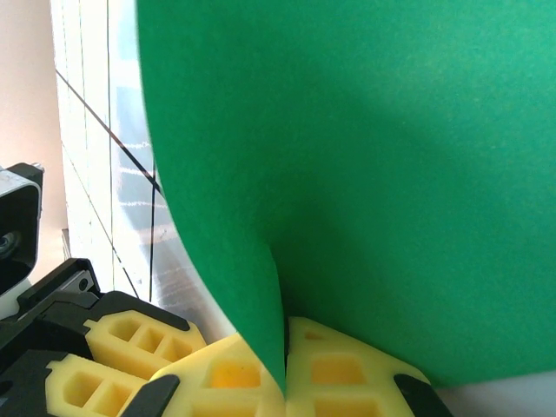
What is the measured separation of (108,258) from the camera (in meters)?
0.324

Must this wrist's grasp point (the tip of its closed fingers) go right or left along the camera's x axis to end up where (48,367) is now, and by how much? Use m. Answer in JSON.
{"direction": "left", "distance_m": 0.080}

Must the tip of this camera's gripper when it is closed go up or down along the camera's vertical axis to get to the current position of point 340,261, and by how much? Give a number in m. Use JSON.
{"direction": "up", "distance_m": 0.023}

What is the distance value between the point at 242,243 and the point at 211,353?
0.025m

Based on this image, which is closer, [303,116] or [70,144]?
[303,116]

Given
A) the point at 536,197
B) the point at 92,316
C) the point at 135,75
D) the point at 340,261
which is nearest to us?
the point at 536,197

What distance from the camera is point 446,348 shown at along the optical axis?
0.064m

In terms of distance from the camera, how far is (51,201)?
0.628 metres

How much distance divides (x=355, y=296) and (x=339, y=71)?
48 millimetres

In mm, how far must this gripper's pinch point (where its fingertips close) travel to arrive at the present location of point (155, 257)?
131

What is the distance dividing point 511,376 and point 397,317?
0.021 meters

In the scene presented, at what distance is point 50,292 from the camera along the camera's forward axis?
0.514ft

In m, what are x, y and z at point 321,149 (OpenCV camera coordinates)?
(0.009, -0.013, 0.071)

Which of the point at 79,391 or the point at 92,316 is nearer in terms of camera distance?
the point at 79,391

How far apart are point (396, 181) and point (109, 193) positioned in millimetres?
275

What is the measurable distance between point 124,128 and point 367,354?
0.689 feet

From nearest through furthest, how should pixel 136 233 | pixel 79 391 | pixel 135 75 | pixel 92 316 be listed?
pixel 79 391
pixel 92 316
pixel 135 75
pixel 136 233

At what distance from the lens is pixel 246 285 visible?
0.205 feet

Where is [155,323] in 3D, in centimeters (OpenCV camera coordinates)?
(-5.1, 4.6, 14.2)

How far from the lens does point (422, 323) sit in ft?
0.218

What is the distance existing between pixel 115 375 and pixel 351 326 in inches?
3.47

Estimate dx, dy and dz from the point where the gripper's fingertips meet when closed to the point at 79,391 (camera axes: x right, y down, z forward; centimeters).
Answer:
(-6.9, 2.6, 2.1)

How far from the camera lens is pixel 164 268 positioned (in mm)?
190

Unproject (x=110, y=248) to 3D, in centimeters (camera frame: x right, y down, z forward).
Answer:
(-15.0, 3.2, 30.7)

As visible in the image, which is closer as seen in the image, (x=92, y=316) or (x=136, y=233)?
(x=92, y=316)

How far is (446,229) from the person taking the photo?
0.197 feet

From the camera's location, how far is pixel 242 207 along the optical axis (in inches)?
2.71
